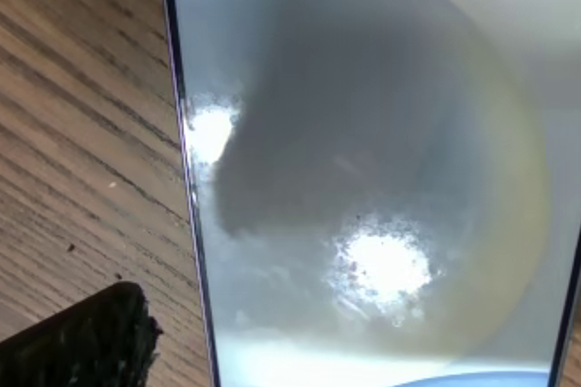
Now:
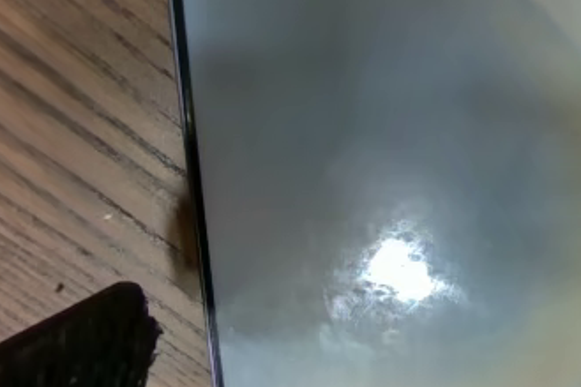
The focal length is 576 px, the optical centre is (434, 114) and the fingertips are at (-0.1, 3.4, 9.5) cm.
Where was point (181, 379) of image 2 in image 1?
[176, 326]
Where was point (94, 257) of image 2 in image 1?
[101, 220]
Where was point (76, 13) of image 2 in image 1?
[86, 13]
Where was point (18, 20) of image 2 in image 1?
[38, 20]
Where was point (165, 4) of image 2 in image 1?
[160, 7]
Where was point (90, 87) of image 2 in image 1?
[98, 75]
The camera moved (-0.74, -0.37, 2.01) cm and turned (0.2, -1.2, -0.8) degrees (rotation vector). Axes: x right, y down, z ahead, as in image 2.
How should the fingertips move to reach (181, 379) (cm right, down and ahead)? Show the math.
In image 1: (176, 326)
Lens distortion: small
With the camera's turn undone = (176, 326) rotated by (-0.2, 1.2, 0.8) degrees = (187, 323)
Disparity in y = 323 - 379 = -56 px
Pixels from centre = 323 - 114 = 209 px
Depth = (focal length × move down - pixels from centre × move ahead) / disparity = (576 × (-0.37) - 209 × 2.01) / (-56) = (-213.12 - 420.09) / (-56) = -633.21 / (-56) = 11.3 cm
Right of the camera = (x - centre x) × depth / focal length = (181 - 434) × 11.3 / 576 = -5.0 cm
Down from the camera = (y - centre y) × depth / focal length = (379 - 114) × 11.3 / 576 = 5.2 cm
Offset = (right, down, depth) - fingertips = (-5.0, 5.2, 11.3) - (-0.1, 3.4, 9.5) = (-4.9, 1.8, 1.8) cm
Between the fingers? no
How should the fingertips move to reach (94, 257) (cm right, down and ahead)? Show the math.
In image 1: (101, 220)
Lens distortion: small
With the camera's turn undone = (101, 220) rotated by (-0.2, 1.2, 0.8) degrees = (115, 216)
Disparity in y = 216 - 257 = -41 px
Pixels from centre = 216 - 114 = 102 px
Depth = (focal length × move down - pixels from centre × move ahead) / disparity = (576 × (-0.37) - 102 × 2.01) / (-41) = (-213.12 - 205.02) / (-41) = -418.14 / (-41) = 10.2 cm
Right of the camera = (x - centre x) × depth / focal length = (94 - 434) × 10.2 / 576 = -6.0 cm
Down from the camera = (y - centre y) × depth / focal length = (257 - 114) × 10.2 / 576 = 2.5 cm
Offset = (right, down, depth) - fingertips = (-6.0, 2.5, 10.2) - (-0.1, 3.4, 9.5) = (-5.9, -0.9, 0.7) cm
Between the fingers? no
